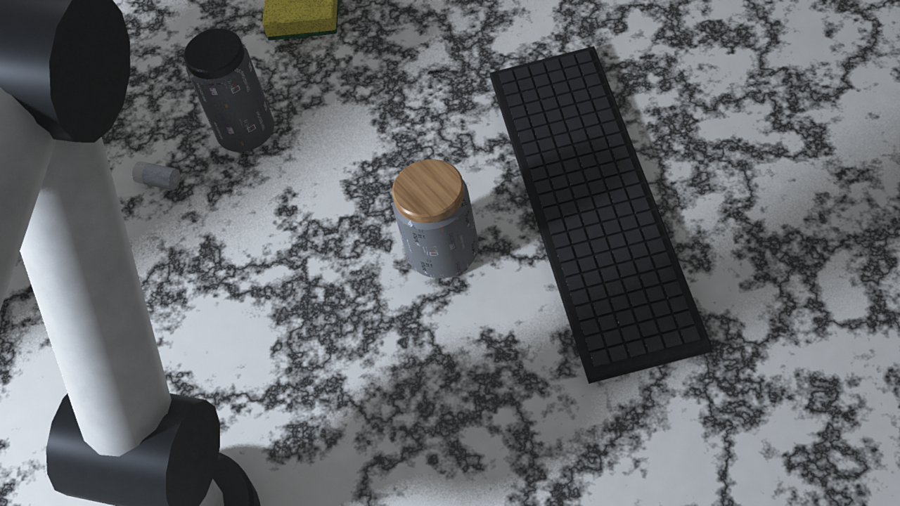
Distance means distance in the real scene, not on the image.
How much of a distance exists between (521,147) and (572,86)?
10.5 cm

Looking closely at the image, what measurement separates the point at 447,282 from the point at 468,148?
7.27 inches

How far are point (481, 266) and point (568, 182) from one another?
13.8 cm

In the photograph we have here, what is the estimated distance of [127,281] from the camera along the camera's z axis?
1.012 metres

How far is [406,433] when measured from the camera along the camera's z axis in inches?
52.12

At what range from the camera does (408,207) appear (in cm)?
133.4

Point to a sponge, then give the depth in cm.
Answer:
(299, 18), 163.0 cm

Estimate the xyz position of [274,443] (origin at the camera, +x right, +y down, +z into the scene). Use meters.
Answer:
(-0.180, 0.195, 1.338)

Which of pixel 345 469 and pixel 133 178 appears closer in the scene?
pixel 345 469

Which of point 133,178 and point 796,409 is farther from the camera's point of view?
point 133,178

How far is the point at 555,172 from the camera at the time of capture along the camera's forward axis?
146.2 centimetres

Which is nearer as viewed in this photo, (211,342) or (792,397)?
(792,397)

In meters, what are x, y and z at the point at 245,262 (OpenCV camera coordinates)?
(-0.231, 0.011, 1.470)

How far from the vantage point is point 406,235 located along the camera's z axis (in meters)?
1.369

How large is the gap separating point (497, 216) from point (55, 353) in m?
0.570

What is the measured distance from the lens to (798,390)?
129.3cm

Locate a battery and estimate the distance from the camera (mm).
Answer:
(156, 175), 1528 mm

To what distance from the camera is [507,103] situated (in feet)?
5.024

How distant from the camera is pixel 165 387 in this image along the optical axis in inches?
43.64
